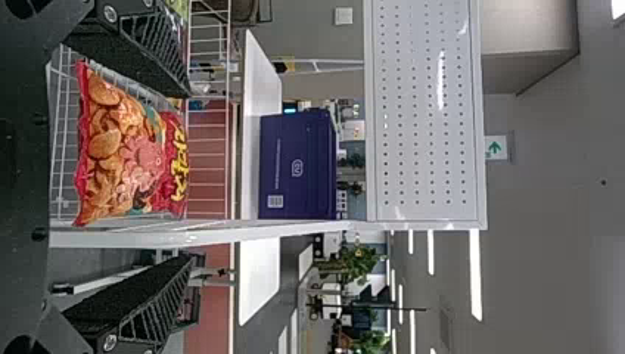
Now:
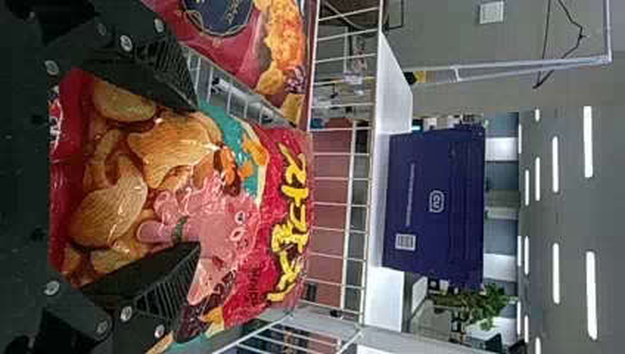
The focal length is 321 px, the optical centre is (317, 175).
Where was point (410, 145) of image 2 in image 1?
[276, 124]
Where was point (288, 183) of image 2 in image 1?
[176, 140]
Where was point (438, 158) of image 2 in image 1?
[297, 134]
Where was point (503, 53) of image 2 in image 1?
[352, 51]
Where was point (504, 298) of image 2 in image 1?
[376, 257]
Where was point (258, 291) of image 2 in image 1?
[166, 193]
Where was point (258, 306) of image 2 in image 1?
[164, 199]
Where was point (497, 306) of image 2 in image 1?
[370, 264]
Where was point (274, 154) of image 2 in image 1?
[168, 124]
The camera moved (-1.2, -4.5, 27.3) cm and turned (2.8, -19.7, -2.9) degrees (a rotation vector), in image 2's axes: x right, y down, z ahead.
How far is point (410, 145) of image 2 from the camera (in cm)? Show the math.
Match in image 1: (276, 124)
Lens distortion: small
Corrected for the turn = (276, 124) rotated by (-2.8, 19.7, 2.9) degrees = (390, 140)
Parallax in x = 390 - 410 = -20 px
Pixels from centre = 390 - 317 = 73 px
Depth = (focal length · move right - pixels from centre · move ahead) / parallax = (321 · (-1.2) - 73 · 27.3) / (-20) = (-385.2 - 1992.9) / (-20) = -2378.1 / (-20) = 118.9 cm
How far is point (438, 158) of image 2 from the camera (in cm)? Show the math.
Match in image 1: (297, 134)
Lens distortion: small
Corrected for the turn = (297, 134) rotated by (-2.8, 19.7, 2.9) degrees = (411, 151)
Parallax in x = 411 - 438 = -27 px
Pixels from centre = 411 - 317 = 94 px
Depth = (focal length · move right - pixels from centre · move ahead) / parallax = (321 · (-1.2) - 94 · 27.3) / (-27) = (-385.2 - 2566.2) / (-27) = -2951.4 / (-27) = 109.3 cm
